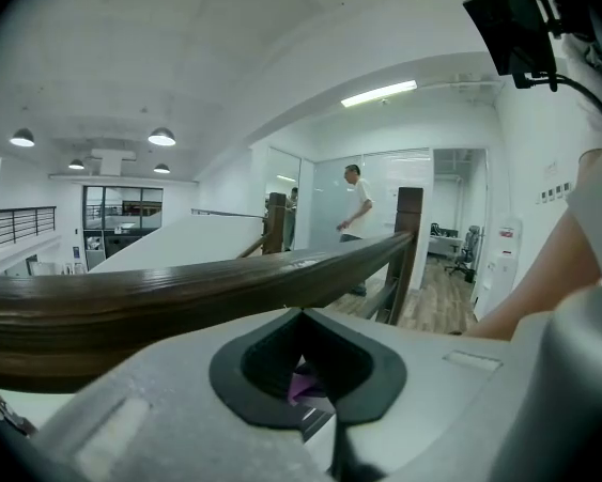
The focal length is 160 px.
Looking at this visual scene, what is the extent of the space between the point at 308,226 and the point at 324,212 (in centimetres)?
52.0

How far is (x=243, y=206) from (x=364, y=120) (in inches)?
113.66

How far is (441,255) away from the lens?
4.347 m

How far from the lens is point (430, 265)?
11.438 ft

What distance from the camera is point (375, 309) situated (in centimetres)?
46.5

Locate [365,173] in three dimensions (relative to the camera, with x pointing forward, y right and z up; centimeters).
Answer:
(279.1, 122.1, 126.5)

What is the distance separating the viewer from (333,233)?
3.425 metres

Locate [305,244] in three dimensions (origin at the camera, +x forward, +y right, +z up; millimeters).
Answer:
(3832, 102, -77)

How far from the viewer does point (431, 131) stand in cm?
183.6

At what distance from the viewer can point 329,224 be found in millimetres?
3467

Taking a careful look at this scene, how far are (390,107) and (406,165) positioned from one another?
1166mm

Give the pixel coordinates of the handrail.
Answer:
[145,302]

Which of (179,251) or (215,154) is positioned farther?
(215,154)

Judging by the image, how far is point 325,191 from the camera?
346.7 cm

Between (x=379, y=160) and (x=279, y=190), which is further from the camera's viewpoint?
(x=279, y=190)

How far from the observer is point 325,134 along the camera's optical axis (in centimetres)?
322.3

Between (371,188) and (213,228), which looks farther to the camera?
(371,188)

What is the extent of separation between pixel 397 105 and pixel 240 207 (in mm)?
3494
